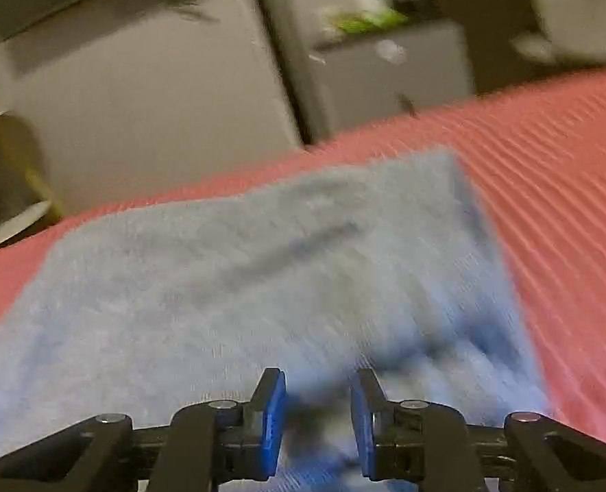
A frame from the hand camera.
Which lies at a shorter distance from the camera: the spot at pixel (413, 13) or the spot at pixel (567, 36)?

the spot at pixel (567, 36)

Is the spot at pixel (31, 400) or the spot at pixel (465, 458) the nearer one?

the spot at pixel (465, 458)

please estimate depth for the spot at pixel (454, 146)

45.6 cm

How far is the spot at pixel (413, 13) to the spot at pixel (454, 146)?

108.4 cm

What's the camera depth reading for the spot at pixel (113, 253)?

33.2 cm

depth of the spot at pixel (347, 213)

26.0 cm

